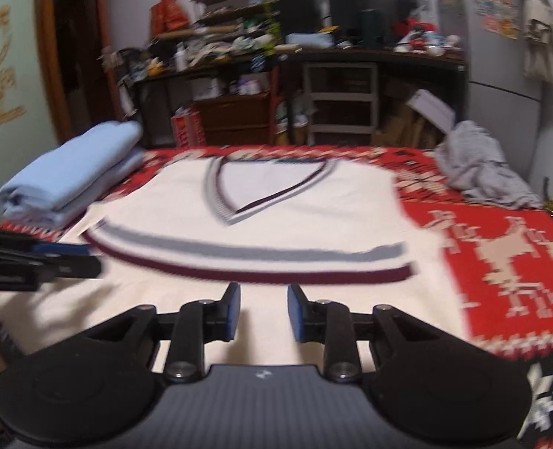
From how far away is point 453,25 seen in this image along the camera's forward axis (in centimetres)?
98.1

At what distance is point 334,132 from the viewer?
5.472 feet

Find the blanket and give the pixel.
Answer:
(504, 246)

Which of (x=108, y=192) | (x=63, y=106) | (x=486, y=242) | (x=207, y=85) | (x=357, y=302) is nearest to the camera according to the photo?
(x=357, y=302)

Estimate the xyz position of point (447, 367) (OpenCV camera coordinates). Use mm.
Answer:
(40, 33, 49)

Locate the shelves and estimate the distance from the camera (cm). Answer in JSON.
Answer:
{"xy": [340, 98], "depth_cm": 154.3}

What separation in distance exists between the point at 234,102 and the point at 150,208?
4.593 ft

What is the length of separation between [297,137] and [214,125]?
551 millimetres

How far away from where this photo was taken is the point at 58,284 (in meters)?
0.200

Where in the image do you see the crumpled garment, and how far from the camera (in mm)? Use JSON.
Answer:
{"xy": [485, 175], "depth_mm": 295}

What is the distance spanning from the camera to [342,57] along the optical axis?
117.4 cm

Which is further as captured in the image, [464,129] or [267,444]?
[464,129]

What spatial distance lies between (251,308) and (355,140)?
1696 mm

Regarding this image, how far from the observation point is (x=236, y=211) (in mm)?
306

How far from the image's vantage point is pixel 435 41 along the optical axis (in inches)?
39.20

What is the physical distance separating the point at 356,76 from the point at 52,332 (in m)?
1.776

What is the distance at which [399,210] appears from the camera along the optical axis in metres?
0.285

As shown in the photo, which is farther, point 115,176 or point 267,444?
point 115,176

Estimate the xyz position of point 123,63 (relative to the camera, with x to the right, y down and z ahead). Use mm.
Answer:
(-1093, -1175, 1524)

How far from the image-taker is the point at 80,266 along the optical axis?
16.8 centimetres
